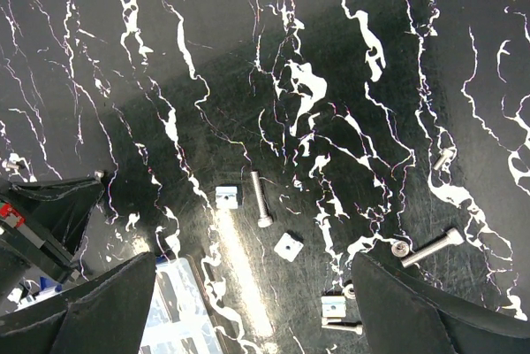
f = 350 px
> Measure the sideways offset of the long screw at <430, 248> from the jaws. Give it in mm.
Right 140 millimeters
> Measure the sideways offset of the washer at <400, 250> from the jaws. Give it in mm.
Right 120 millimeters
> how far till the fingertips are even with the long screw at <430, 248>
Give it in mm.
74 millimeters
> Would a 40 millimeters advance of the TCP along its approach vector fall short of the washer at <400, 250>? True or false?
True
